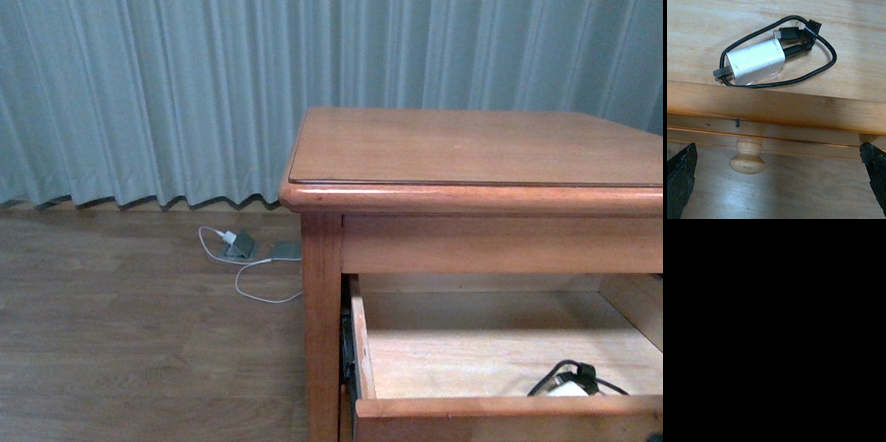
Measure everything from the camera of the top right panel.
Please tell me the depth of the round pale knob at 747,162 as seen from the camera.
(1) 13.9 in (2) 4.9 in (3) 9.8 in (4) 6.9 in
2
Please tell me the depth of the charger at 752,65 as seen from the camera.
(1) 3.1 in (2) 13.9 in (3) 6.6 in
3
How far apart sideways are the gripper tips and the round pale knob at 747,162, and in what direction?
0.6 in to the left
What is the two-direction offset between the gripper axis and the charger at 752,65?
0.6 in to the left / 0.5 in up
